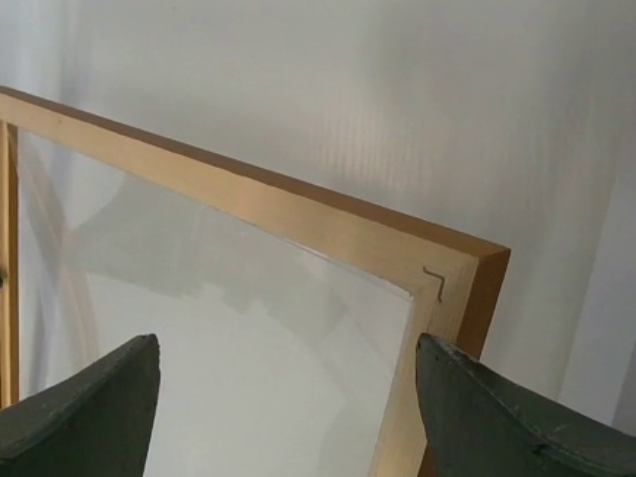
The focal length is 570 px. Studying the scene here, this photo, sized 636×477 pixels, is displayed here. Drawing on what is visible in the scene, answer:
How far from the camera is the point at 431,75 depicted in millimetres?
243

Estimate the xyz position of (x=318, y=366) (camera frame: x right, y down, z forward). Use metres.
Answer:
(0.000, 0.061, 0.268)

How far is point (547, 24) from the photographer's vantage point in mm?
215

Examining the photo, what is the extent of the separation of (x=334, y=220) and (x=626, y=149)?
10.3cm

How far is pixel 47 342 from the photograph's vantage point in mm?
406

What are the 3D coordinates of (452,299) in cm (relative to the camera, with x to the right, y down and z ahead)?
(3.4, 1.6, 14.6)

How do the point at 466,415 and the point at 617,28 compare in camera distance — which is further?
the point at 617,28

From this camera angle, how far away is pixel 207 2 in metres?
0.34

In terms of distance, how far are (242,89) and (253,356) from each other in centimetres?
14.4

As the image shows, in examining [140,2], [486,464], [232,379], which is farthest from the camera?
[140,2]

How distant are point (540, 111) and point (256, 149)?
0.481 ft

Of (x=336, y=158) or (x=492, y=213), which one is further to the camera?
(x=336, y=158)

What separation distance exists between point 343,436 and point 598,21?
0.20 metres

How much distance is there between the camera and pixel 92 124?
26.0 cm

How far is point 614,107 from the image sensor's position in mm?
198

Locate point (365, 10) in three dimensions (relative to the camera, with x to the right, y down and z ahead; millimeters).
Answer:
(21, -103, 267)

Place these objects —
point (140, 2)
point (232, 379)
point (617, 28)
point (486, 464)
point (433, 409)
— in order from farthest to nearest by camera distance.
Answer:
point (140, 2), point (232, 379), point (617, 28), point (433, 409), point (486, 464)

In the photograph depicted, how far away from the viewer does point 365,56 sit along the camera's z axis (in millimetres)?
265

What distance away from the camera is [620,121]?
196 mm

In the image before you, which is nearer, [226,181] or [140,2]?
[226,181]

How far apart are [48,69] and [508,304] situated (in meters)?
0.40

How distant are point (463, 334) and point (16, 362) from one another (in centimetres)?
36.0

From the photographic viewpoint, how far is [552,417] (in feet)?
0.30
